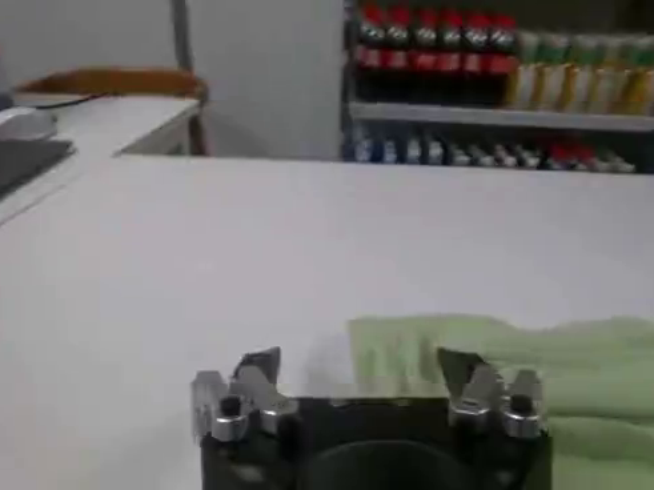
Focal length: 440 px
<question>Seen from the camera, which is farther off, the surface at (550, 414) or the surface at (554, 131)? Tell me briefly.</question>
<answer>The more distant is the surface at (554, 131).</answer>
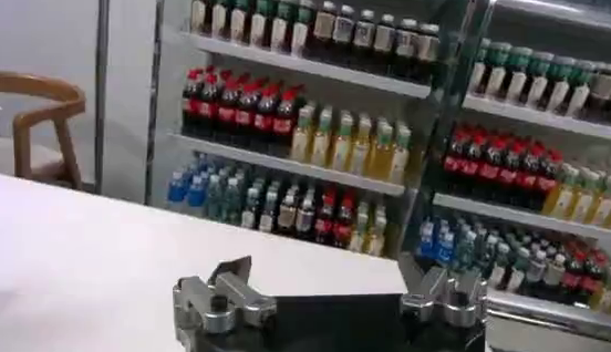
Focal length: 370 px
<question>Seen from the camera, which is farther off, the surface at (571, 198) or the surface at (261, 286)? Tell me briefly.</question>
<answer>The more distant is the surface at (571, 198).</answer>
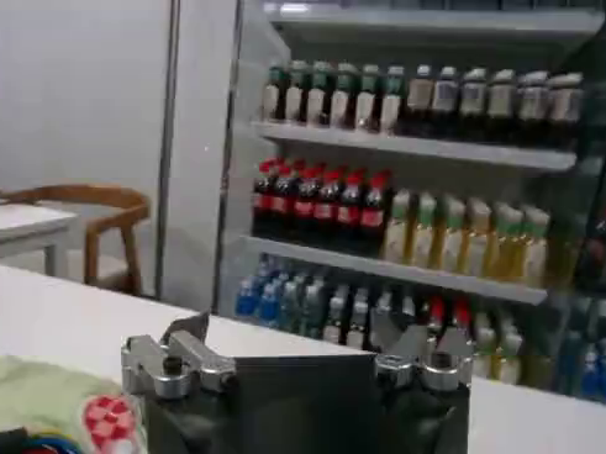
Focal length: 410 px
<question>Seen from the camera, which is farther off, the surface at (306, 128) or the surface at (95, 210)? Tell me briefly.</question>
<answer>The more distant is the surface at (95, 210).</answer>
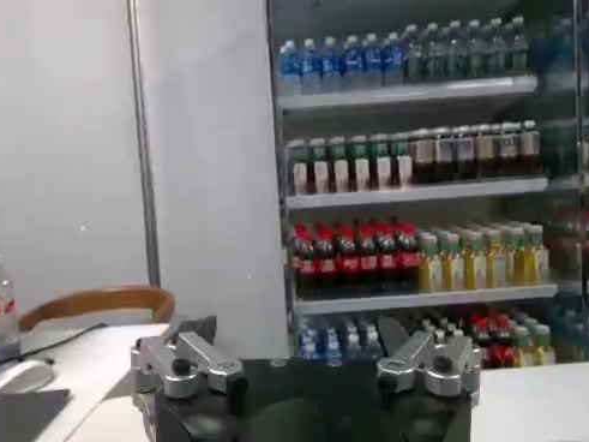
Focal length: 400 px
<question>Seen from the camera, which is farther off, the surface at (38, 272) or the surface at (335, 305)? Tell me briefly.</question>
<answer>The more distant is the surface at (38, 272).</answer>
